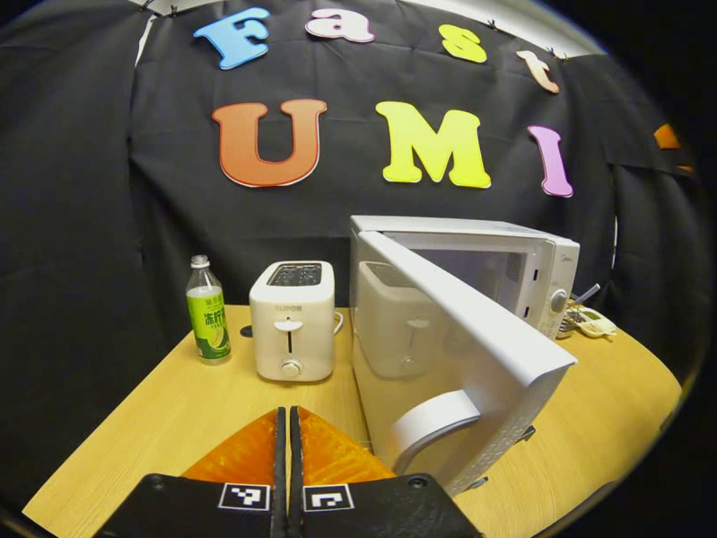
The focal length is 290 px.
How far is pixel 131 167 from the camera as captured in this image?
0.546 metres

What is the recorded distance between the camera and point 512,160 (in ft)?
2.528

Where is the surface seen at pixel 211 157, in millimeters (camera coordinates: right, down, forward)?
(-356, -332, 609)

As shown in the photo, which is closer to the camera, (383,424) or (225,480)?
(225,480)

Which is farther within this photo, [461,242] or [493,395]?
[461,242]

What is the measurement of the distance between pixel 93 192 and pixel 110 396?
60.9 centimetres

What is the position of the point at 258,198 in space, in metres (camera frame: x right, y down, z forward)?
(-0.239, -0.204, 0.660)

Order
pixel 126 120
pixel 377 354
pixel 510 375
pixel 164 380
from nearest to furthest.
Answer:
pixel 510 375, pixel 377 354, pixel 164 380, pixel 126 120

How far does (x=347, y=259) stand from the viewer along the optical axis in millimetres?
738

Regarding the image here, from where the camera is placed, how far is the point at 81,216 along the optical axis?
41.1cm

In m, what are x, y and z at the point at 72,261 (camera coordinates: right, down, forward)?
(-0.625, -0.032, 0.398)

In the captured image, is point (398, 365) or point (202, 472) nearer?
point (202, 472)

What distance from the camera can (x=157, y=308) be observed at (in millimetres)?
642

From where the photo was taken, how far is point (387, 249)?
0.889 feet

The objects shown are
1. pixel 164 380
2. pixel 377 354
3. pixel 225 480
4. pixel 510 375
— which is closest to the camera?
pixel 225 480

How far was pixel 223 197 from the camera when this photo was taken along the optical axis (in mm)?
637

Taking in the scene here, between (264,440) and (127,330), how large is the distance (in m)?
0.724

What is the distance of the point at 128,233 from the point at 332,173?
0.556 meters

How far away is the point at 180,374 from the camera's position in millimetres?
351

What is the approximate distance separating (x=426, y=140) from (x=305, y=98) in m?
0.356

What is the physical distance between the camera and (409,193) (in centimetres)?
74.6

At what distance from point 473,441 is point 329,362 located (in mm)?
315

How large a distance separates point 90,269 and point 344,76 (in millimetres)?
886
